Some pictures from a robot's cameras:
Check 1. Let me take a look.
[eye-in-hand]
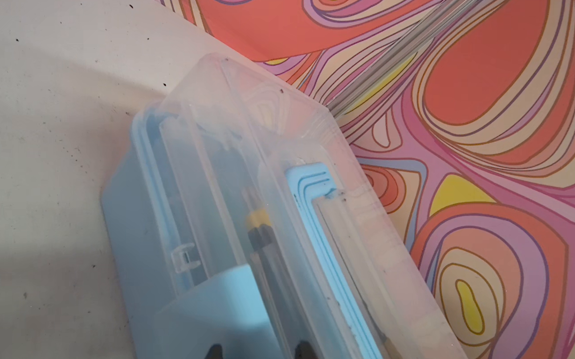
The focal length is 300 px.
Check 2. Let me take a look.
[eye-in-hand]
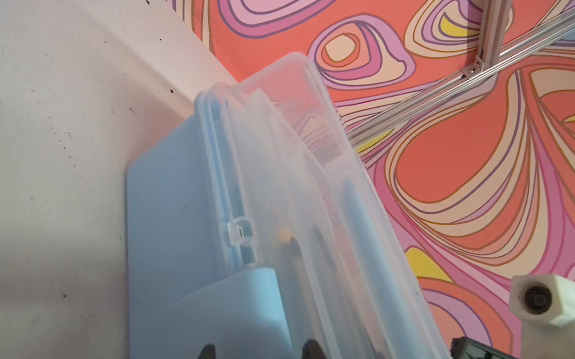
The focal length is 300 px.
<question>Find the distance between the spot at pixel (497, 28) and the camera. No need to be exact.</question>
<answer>Relative to the camera, the spot at pixel (497, 28) sits at a depth of 65 cm.</answer>
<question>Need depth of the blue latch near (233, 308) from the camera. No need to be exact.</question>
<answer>In camera coordinates, the blue latch near (233, 308) has a depth of 10 cm.</answer>
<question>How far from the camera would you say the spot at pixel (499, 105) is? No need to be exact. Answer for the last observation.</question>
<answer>The depth at the spot at pixel (499, 105) is 72 cm.</answer>
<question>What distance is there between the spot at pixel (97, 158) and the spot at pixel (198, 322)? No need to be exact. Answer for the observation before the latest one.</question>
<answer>Taking depth into account, the spot at pixel (97, 158) and the spot at pixel (198, 322) are 17 cm apart.</answer>
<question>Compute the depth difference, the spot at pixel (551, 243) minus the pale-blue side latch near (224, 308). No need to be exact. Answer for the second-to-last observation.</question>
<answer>From the camera, the spot at pixel (551, 243) is more distant than the pale-blue side latch near (224, 308) by 47 cm.</answer>
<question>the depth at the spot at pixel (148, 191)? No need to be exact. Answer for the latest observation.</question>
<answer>From the look of it, the spot at pixel (148, 191) is 16 cm from the camera.</answer>
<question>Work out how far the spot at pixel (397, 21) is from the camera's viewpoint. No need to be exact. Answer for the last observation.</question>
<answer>From the lens, the spot at pixel (397, 21) is about 59 cm away.</answer>
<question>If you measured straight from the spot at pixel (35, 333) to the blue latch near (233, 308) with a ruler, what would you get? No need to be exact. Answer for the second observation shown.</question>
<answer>distance from the spot at pixel (35, 333) to the blue latch near (233, 308) is roughly 8 cm</answer>
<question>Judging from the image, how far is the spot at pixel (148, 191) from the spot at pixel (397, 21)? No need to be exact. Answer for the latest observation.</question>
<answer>From the spot at pixel (148, 191) to the spot at pixel (397, 21) it is 59 cm.</answer>
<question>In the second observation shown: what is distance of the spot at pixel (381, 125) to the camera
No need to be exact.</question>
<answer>Looking through the camera, the spot at pixel (381, 125) is about 81 cm away.</answer>
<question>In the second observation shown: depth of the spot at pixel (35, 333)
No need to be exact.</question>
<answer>Relative to the camera, the spot at pixel (35, 333) sits at a depth of 10 cm.</answer>
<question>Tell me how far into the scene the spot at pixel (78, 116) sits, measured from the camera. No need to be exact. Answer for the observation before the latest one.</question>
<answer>The camera is separated from the spot at pixel (78, 116) by 22 cm.</answer>
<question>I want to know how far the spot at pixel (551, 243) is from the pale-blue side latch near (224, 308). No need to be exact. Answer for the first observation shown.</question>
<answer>The Euclidean distance from the spot at pixel (551, 243) to the pale-blue side latch near (224, 308) measures 67 cm.</answer>
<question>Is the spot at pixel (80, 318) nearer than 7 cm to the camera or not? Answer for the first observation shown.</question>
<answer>no</answer>
